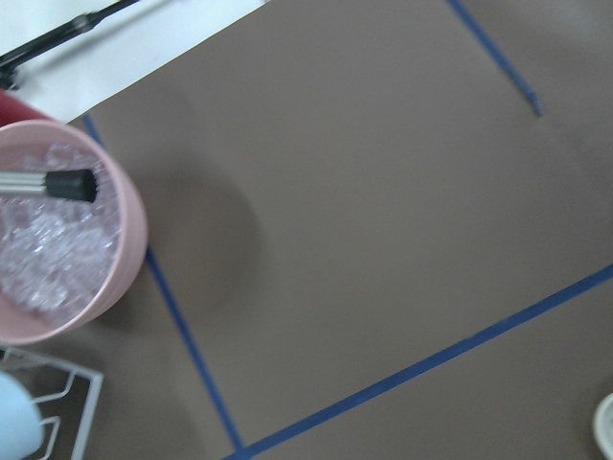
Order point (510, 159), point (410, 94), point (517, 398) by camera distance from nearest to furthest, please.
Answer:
1. point (517, 398)
2. point (510, 159)
3. point (410, 94)

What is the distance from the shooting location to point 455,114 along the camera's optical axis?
0.42 metres

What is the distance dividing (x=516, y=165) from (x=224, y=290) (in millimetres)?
296

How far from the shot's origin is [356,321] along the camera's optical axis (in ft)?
1.33

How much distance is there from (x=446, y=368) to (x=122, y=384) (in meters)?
0.31

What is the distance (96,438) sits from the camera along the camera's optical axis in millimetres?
435

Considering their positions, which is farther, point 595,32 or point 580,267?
point 595,32

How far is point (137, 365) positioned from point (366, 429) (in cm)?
22.8

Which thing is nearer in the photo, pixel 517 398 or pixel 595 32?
pixel 517 398

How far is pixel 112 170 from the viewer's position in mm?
372

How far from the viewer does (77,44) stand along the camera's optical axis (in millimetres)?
548

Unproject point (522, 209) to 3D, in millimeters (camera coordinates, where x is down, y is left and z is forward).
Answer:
(-21, -191, 395)

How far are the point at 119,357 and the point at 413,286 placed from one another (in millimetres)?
296

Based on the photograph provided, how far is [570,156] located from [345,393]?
0.29 metres

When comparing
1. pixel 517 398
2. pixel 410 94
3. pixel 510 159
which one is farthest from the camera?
pixel 410 94

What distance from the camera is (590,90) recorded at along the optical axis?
40.0 cm

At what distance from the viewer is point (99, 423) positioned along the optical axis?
437 millimetres

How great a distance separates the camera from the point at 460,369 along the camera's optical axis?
38.4 cm

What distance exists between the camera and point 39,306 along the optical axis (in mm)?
414

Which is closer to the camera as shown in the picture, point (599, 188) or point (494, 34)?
point (599, 188)

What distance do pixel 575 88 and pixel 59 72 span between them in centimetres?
56.6

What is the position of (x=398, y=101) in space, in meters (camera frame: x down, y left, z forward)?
(-0.128, -0.089, 0.432)

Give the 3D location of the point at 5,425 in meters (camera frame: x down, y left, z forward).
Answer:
(0.147, 0.229, 0.336)
